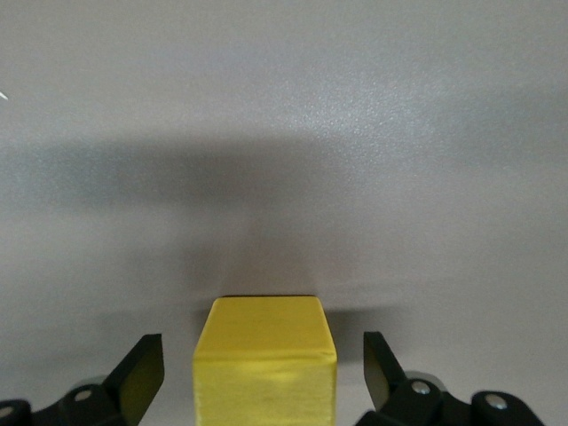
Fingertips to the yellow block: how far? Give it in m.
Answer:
0.044
